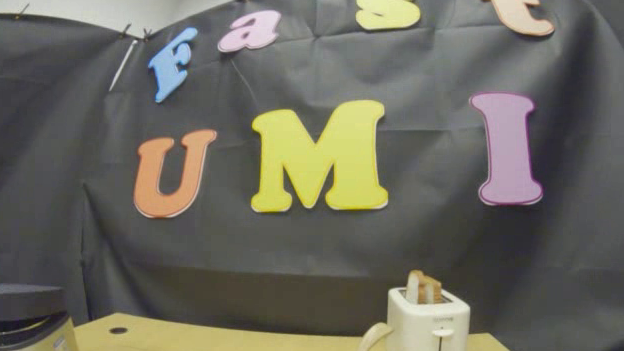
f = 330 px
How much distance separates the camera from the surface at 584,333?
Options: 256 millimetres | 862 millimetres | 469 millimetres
469 millimetres
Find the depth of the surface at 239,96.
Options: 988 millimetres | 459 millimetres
988 millimetres
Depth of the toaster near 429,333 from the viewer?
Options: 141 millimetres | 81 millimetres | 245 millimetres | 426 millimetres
426 millimetres
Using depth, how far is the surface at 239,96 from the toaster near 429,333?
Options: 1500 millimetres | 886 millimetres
886 millimetres
